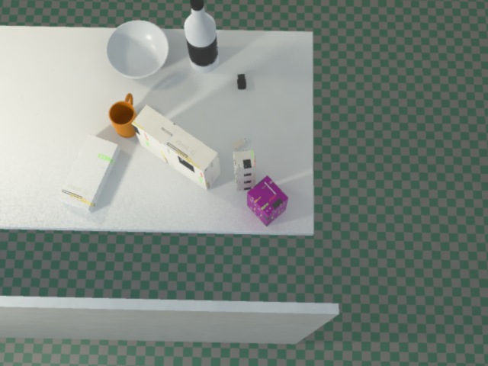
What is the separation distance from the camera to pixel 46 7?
280.7cm

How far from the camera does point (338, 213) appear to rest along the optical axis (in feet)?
8.450

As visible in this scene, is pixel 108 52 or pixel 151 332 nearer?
pixel 108 52

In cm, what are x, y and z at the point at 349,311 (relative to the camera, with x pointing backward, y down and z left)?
(-248.0, 45.6, -37.5)

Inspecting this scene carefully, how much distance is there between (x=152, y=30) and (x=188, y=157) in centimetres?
43.1

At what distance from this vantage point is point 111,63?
1.814 metres

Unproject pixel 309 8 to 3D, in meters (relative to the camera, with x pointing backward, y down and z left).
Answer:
(-2.804, -0.702, -0.265)

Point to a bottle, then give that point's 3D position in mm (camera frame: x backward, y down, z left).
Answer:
(201, 38), at (-1671, -345, 101)

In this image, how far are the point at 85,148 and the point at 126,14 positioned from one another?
3.920 ft

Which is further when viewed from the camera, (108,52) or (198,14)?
(108,52)

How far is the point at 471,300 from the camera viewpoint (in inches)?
98.02

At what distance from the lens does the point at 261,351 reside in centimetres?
244.3

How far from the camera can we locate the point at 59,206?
1.757 meters

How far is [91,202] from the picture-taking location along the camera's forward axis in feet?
5.649

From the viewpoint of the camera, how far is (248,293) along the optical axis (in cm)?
249.8

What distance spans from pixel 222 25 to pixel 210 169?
4.178 feet

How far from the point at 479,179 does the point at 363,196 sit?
0.440 meters

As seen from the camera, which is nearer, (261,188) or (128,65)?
(261,188)
